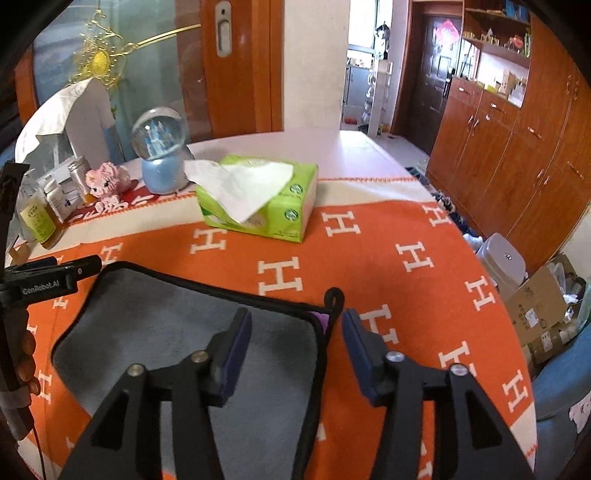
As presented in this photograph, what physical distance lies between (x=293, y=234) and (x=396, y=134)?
3152 millimetres

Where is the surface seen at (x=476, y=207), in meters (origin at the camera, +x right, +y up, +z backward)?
(1.371, 0.356, -1.291)

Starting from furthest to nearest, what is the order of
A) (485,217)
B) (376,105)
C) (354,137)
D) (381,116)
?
(381,116), (376,105), (485,217), (354,137)

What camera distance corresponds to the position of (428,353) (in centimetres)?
18.5

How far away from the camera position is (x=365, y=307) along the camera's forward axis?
0.222 meters

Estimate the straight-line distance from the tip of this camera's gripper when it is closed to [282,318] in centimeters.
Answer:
7.4

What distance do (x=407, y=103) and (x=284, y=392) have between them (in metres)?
3.293

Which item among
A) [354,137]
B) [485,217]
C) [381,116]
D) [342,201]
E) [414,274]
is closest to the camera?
[414,274]

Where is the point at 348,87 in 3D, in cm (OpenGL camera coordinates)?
(68.5, 218.0, -231.1)

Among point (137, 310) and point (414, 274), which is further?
point (414, 274)

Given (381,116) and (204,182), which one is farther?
(381,116)

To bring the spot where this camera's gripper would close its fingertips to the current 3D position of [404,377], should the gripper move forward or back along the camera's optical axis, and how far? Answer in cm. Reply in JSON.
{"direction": "back", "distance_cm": 6.6}

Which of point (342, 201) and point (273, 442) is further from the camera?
point (342, 201)

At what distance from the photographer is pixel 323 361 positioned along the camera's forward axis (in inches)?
6.57

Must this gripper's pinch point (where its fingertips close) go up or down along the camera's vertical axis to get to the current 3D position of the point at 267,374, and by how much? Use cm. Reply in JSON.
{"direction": "down", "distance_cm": 6.3}

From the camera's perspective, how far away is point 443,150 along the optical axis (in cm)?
148.0

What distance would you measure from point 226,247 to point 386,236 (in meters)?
0.208

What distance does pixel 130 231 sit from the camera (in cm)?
28.8

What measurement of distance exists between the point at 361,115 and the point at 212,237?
10.305ft

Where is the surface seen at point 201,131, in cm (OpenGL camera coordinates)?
(-26.3, 34.1, -52.1)

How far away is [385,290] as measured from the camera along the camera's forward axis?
234 mm

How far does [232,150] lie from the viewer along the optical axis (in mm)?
454

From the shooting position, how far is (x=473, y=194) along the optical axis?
1.295 metres

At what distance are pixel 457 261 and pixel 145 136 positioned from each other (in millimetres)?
523

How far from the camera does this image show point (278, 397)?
0.156m

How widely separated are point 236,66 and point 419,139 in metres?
2.724

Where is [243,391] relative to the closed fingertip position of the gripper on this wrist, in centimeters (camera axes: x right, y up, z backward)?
(-4.4, -7.8, -3.0)
